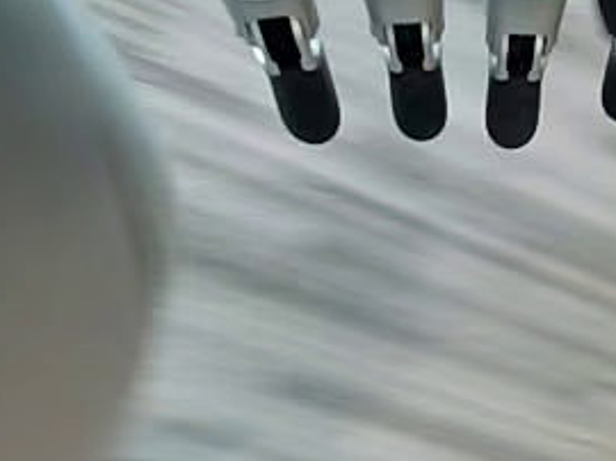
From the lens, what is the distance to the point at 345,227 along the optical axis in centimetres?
58.8

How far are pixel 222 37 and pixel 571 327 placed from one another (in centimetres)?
39.3

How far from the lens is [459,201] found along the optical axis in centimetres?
60.2

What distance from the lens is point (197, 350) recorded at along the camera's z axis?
0.56 metres

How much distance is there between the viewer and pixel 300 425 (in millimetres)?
565

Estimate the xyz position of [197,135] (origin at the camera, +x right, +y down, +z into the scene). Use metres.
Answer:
(-0.084, -0.075, 0.581)

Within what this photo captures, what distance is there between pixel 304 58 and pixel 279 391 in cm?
44.6

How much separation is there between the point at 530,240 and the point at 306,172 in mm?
211

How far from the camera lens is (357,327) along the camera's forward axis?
1.901 feet

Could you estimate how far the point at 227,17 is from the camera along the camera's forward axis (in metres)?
0.59

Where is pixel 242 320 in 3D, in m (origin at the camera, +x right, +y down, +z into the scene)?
(-0.049, 0.072, 0.571)

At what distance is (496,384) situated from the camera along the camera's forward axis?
1.923 feet

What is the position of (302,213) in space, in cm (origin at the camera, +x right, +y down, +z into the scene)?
(-0.3, -1.4, 58.6)

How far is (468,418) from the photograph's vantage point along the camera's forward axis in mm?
579

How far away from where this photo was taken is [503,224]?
1.982 ft
